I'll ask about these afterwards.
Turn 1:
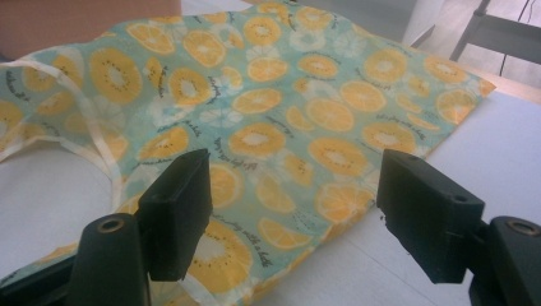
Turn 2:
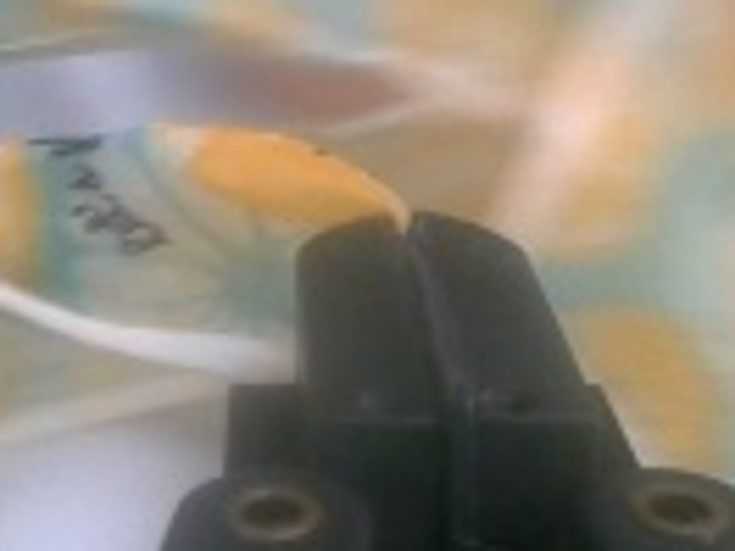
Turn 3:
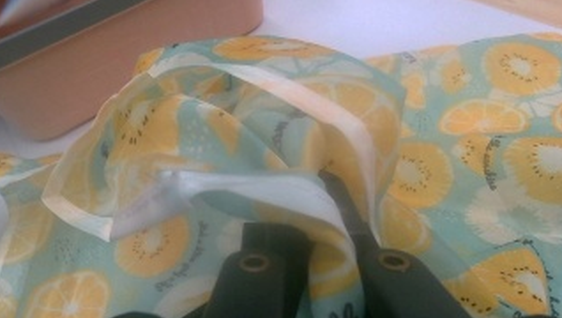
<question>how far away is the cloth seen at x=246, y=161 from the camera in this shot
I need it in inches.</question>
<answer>3.8 inches</answer>
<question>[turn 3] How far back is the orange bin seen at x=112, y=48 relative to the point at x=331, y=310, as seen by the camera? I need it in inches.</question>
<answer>8.8 inches</answer>
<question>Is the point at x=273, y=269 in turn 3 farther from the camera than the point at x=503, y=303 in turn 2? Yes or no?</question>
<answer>no</answer>
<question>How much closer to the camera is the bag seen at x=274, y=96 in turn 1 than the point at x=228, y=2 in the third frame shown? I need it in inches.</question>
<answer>2.1 inches</answer>
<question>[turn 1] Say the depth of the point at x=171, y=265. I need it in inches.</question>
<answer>2.9 inches</answer>
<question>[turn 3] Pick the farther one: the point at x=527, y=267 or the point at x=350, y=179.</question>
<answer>the point at x=527, y=267</answer>
